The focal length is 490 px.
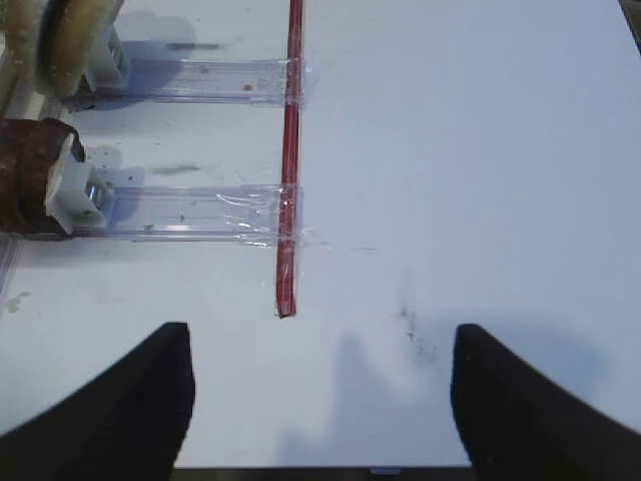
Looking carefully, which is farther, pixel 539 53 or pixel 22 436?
pixel 539 53

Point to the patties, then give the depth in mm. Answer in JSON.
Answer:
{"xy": [35, 179], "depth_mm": 244}

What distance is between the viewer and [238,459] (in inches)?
9.27

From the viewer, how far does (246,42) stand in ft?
1.197

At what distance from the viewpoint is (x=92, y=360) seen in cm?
25.8

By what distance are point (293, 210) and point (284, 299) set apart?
0.185 ft

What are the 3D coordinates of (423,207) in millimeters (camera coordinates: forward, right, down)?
(302, 62, -11)

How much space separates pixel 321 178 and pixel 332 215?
0.091 ft

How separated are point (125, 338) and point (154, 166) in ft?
0.363

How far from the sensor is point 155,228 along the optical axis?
0.295 m

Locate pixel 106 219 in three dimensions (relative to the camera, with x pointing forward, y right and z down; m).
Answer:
(0.292, -0.129, -0.003)

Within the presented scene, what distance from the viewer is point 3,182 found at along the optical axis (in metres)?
0.239

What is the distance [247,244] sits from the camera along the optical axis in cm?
29.0

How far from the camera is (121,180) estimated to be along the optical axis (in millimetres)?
309

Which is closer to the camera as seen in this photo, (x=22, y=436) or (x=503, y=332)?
(x=22, y=436)

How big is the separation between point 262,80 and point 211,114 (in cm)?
4.5

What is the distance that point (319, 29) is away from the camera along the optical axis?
370 mm

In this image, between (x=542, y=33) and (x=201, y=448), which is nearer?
(x=201, y=448)
